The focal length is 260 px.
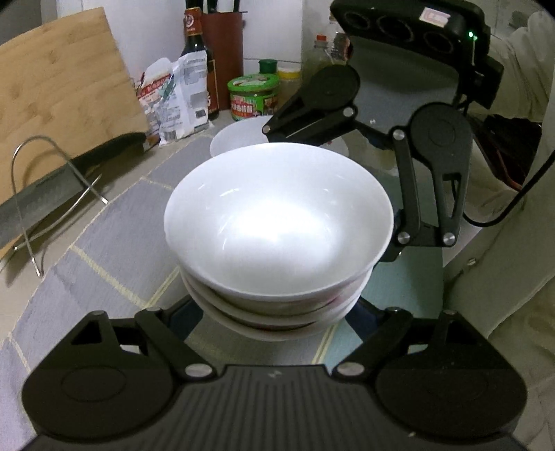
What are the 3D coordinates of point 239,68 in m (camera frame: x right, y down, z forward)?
(-0.081, -0.365, 0.491)

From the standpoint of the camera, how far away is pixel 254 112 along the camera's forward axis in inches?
17.79

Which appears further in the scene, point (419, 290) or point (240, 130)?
point (240, 130)

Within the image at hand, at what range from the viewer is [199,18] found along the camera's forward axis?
339mm

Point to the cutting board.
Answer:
[59, 87]

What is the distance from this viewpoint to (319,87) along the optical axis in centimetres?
16.7

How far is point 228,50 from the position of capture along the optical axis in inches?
17.16

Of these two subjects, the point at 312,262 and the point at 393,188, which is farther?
the point at 393,188

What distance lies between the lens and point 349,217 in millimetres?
143

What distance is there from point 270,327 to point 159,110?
1.374 feet

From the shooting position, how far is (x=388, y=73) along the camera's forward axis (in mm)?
136

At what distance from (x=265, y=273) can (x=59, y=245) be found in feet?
1.026

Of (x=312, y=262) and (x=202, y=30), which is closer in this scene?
(x=312, y=262)

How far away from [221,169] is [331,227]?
74 millimetres

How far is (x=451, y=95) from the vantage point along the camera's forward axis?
114mm

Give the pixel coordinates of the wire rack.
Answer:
(52,180)

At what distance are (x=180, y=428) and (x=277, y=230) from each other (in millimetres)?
131

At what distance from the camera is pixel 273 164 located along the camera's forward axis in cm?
15.7

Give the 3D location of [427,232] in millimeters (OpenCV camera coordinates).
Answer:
(88, 0, 131)

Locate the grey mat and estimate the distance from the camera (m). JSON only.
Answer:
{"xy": [114, 243], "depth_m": 0.266}
